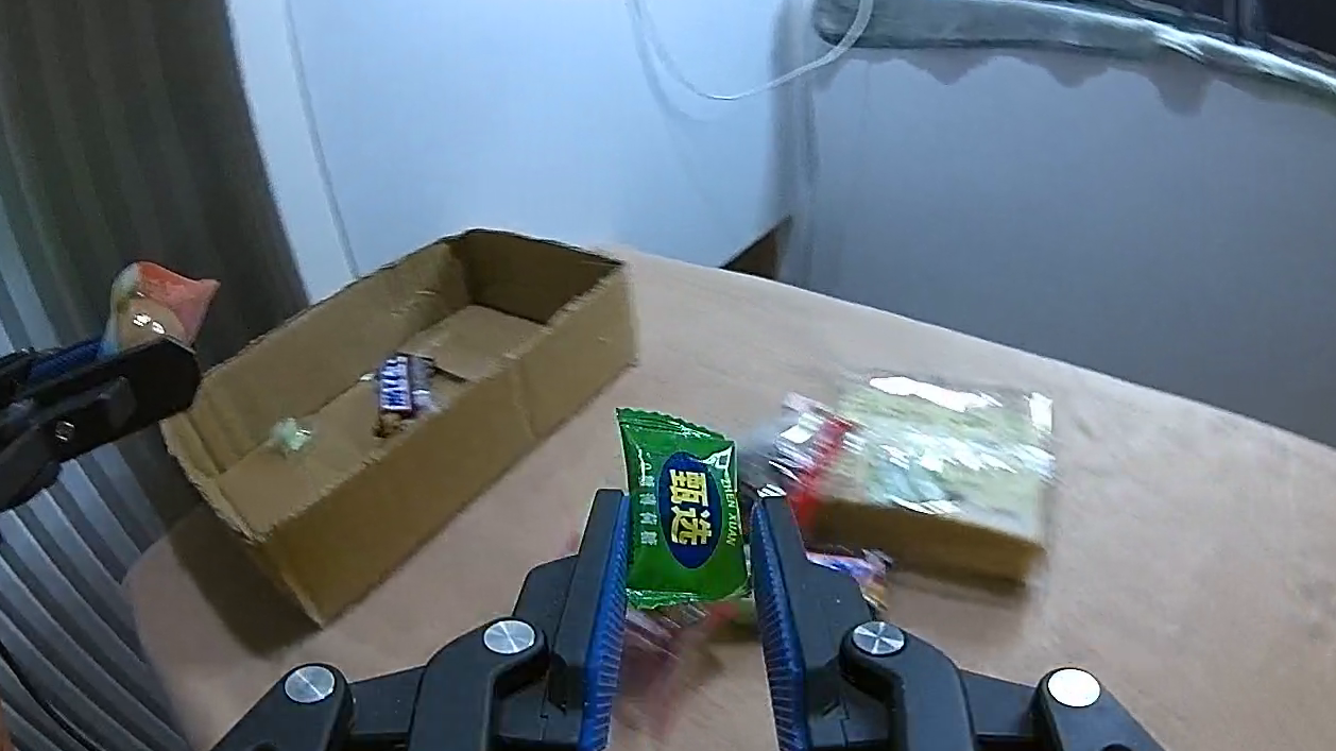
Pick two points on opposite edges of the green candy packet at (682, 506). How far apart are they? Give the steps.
True size ≈ 2.0 cm
Opposite edges: (631, 509), (738, 503)
Size in pixels = √((738 - 631)² + (509 - 503)²) = 107 px
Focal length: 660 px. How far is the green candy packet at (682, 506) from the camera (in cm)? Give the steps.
Distance from the camera = focal length · true size / size in pixels = 660 · 2.0 / 107 = 12.3 cm
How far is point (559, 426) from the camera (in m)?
0.352
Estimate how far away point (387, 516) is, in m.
0.260
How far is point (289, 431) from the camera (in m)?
0.340
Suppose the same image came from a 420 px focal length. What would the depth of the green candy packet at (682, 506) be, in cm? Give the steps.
Distance from the camera = focal length · true size / size in pixels = 420 · 2.0 / 107 = 7.9 cm
